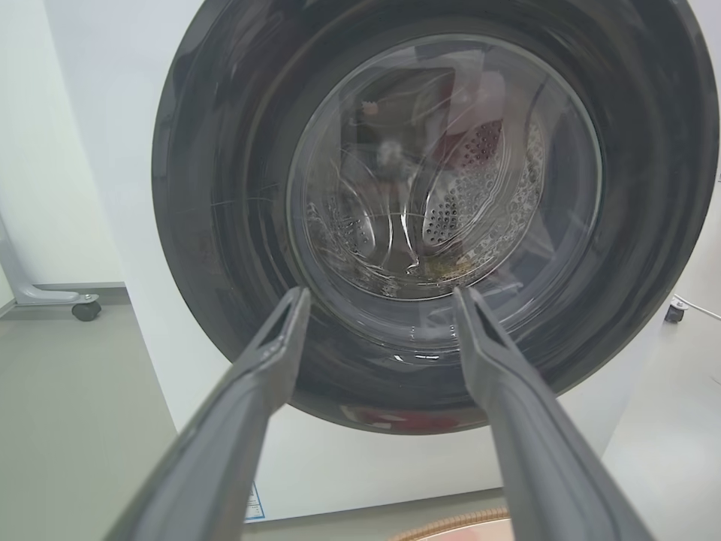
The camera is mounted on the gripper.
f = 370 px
Prompt: From where the camera sits, does pixel 299,167 lie nearer than pixel 611,417?
a. Yes
b. No
Response: a

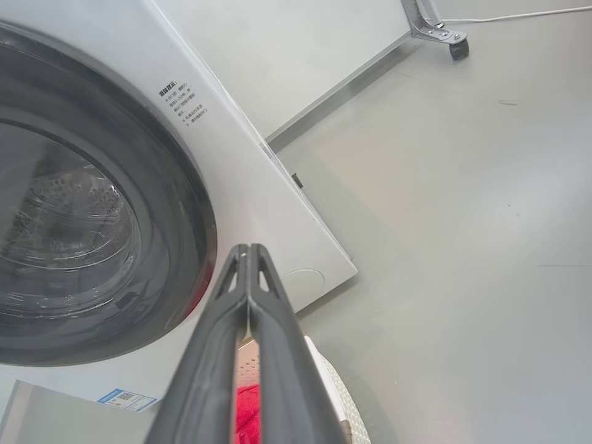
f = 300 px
Prompt: From where the camera sits, does pixel 562,195 lie nearer than pixel 214,59?
a. No
b. Yes
Response: b

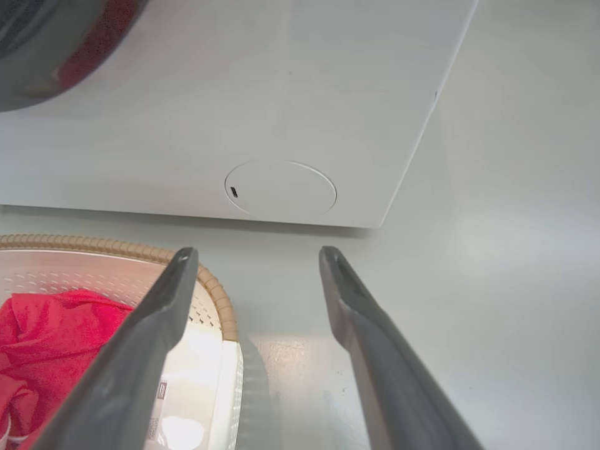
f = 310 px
Prompt: From where the camera sits, does pixel 24,332 lie nearer than pixel 454,317?
a. Yes
b. No
Response: a

